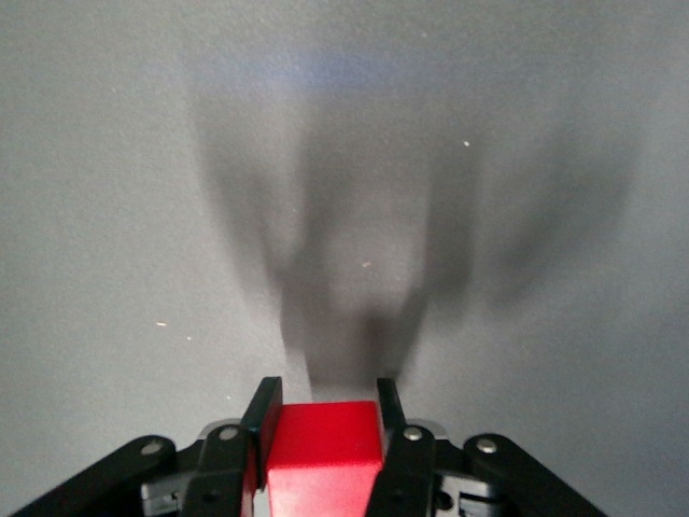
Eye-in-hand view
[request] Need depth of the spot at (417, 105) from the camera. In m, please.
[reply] The camera is 0.129 m from the spot at (417, 105).
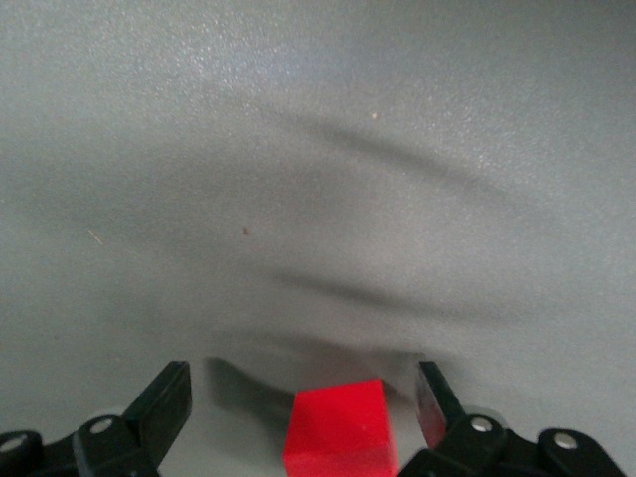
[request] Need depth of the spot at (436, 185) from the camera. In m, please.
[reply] The camera is 0.138 m from the spot at (436, 185).
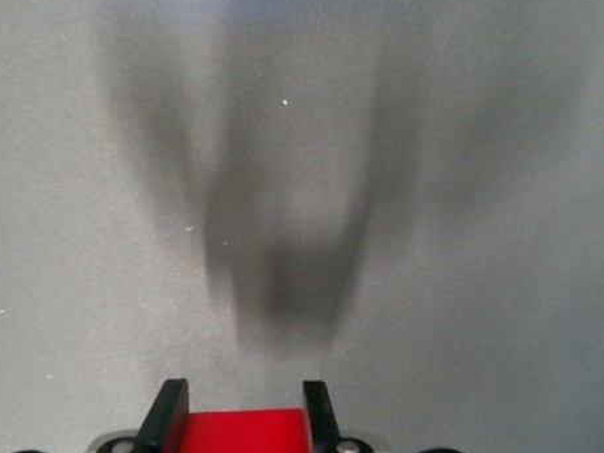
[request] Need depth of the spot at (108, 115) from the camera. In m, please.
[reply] The camera is 0.155 m from the spot at (108, 115).
